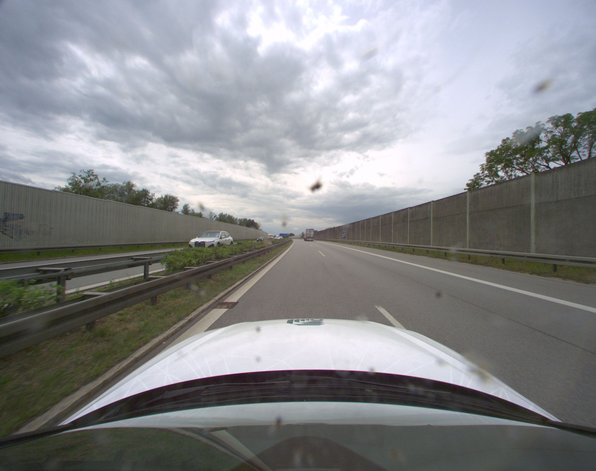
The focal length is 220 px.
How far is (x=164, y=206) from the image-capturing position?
79.9 metres

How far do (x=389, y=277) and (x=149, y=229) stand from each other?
26.9m

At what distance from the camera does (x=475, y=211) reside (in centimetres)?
1372

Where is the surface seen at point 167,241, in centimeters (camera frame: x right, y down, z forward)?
(-1735, 97, 2877)

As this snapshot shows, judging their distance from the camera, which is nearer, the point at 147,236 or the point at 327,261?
the point at 327,261

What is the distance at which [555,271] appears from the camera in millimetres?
7761

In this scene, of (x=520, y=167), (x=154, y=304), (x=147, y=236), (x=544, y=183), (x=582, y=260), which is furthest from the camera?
(x=520, y=167)

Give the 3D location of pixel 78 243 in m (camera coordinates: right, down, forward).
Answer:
(-17.35, 0.73, 17.32)

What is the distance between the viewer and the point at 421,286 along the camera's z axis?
6.36 m

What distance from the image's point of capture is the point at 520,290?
19.1 feet

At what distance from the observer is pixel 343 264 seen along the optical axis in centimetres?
1190

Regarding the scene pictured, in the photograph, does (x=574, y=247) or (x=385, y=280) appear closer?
(x=385, y=280)

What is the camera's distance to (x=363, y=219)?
38.6 metres

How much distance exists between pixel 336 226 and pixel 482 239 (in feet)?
173

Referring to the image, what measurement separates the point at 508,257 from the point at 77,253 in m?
25.0

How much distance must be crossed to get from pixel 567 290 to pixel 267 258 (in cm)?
1227

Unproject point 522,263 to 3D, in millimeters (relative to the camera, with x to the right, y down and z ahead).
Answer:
(9594, 1281, 9709)

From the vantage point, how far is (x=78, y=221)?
17289 mm

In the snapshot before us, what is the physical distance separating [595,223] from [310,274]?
34.4 feet

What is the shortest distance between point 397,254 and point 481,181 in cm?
2419

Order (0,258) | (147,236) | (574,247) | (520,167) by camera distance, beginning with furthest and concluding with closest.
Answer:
(520,167), (147,236), (0,258), (574,247)

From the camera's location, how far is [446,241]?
16.5 meters

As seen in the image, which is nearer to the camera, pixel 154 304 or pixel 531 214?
pixel 154 304
